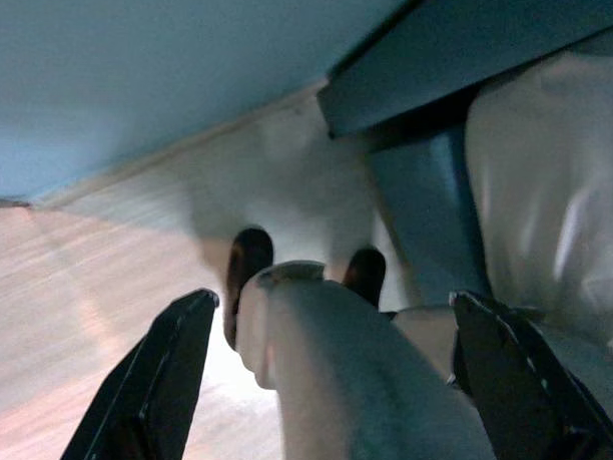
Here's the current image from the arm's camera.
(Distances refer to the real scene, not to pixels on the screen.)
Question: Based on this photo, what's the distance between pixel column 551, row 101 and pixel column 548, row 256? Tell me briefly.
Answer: Close to 13.9 cm.

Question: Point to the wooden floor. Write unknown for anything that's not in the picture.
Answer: column 70, row 305

